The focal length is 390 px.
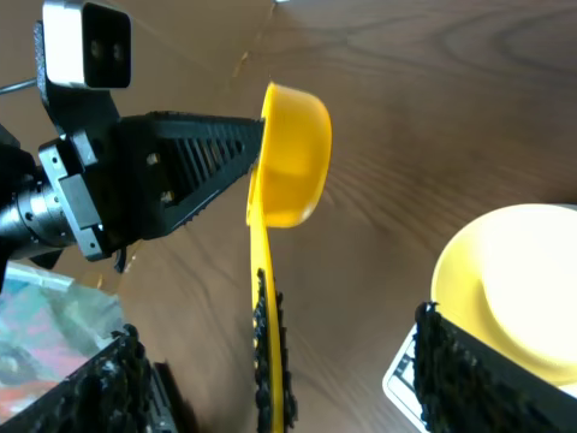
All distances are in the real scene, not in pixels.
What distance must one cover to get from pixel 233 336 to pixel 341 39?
51.3 centimetres

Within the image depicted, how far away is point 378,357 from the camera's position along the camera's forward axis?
40.1 centimetres

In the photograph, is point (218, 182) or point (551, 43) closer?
point (218, 182)

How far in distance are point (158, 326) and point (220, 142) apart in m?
0.634

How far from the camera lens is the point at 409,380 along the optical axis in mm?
355

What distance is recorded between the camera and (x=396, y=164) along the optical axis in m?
0.479

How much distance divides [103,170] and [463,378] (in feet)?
0.606

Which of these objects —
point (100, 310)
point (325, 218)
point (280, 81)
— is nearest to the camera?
point (325, 218)

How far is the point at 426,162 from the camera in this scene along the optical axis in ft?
1.474

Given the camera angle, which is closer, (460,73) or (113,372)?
(113,372)

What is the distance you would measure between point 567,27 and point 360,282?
12.93 inches

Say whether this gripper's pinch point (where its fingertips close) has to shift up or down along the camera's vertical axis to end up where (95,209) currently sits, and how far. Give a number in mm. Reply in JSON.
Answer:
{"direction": "up", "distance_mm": 38}

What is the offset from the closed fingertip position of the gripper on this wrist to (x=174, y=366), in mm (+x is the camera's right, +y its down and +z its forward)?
(-187, 219, 554)

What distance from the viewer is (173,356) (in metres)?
0.660

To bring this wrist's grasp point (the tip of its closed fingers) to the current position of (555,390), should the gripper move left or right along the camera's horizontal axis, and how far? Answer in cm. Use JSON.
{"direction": "right", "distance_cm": 4.7}

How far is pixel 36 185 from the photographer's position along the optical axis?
22.3cm

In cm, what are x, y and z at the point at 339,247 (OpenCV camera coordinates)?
(6.3, 3.8, 49.2)

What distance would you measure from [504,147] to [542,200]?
2.70 inches

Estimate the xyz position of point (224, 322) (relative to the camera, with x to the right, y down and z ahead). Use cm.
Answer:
(-10.0, 16.4, 59.8)

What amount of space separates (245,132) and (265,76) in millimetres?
664

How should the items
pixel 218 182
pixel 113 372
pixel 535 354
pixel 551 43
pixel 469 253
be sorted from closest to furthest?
pixel 113 372 < pixel 218 182 < pixel 535 354 < pixel 469 253 < pixel 551 43

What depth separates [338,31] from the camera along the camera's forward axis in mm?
678

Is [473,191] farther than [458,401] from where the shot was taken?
Yes

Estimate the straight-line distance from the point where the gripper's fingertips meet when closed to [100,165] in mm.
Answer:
141

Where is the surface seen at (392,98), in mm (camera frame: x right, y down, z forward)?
(137, -158, 525)

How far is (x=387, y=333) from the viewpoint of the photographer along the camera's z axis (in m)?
0.405

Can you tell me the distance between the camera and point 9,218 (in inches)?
9.00
